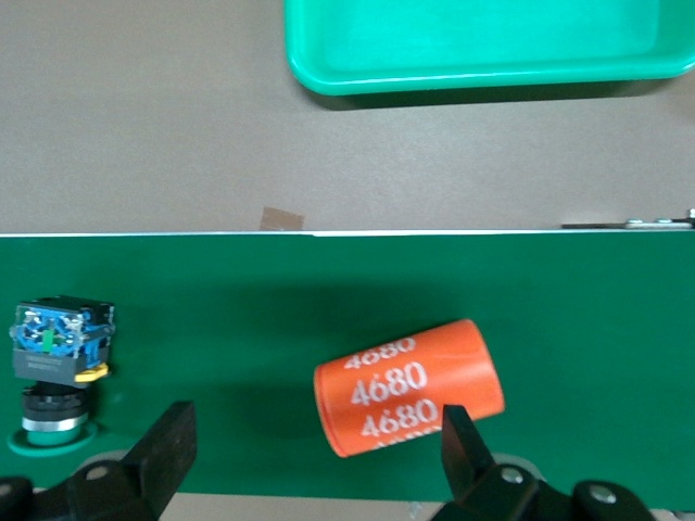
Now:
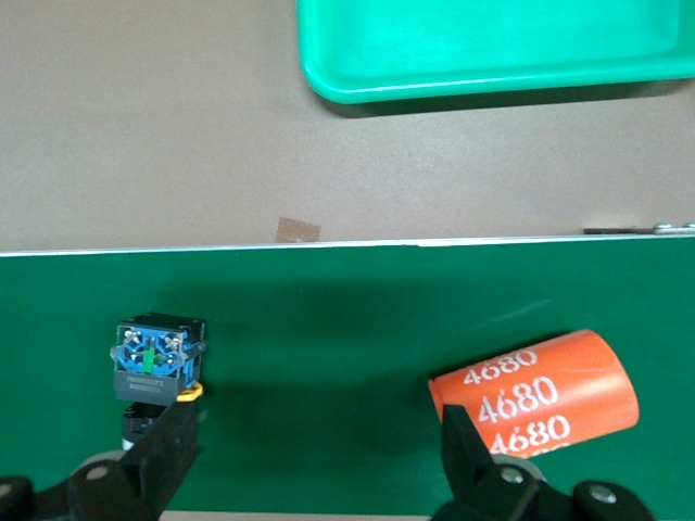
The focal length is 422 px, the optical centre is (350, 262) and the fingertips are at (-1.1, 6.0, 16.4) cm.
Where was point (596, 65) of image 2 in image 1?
[576, 64]
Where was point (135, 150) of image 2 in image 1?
[122, 137]
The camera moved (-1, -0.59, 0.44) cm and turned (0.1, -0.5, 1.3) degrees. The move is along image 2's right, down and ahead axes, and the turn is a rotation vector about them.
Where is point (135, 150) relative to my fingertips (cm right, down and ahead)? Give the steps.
Match in image 1: (122, 137)
Lens distortion: small
With the camera's turn undone = (122, 137) rotated by (-0.1, 0.5, -1.3) degrees = (124, 144)
Disparity in x = 124 − 135 = -11 px
Pixels from centre = 124 − 350 = -226 px
Depth = (focal length × move right − pixels from centre × move ahead) ÷ disparity = (422 × (-1) − (-226) × 0.44) ÷ (-11) = (-422 − (-99.44)) ÷ (-11) = -322.56 ÷ (-11) = 29.3 cm
Right of the camera ≈ -15.1 cm
Down from the camera ≈ -7.9 cm
Offset = (right, down, depth) − fingertips = (-15.1, -7.9, 29.3) − (-1.1, 6.0, 16.4) = (-14.0, -13.9, 12.9) cm
Would closing now pinch that exact spot? no
